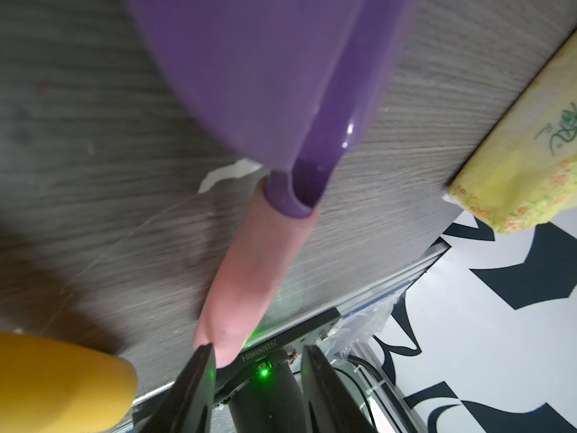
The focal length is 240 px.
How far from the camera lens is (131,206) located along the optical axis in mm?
63

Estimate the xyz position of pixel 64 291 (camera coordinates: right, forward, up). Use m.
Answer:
(-0.070, 0.069, -0.022)

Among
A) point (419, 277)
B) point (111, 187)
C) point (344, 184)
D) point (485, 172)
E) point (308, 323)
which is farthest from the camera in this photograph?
point (419, 277)

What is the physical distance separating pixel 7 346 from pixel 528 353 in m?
0.467

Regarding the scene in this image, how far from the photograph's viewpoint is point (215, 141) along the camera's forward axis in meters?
0.065

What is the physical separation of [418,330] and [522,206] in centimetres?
34.5

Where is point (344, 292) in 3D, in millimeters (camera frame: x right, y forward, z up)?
(53, 244, -70)

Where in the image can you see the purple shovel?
(258,74)

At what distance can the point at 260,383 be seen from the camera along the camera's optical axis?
0.652 ft

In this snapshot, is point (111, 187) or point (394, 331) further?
point (394, 331)

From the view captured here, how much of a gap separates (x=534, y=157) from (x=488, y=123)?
0.028 meters

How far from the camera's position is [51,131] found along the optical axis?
0.144 ft

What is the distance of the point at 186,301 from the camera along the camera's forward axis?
0.353ft

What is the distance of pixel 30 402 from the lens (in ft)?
0.184

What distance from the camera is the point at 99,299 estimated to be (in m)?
0.079

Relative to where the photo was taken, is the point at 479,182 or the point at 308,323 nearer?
the point at 479,182

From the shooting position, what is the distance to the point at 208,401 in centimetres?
8.8
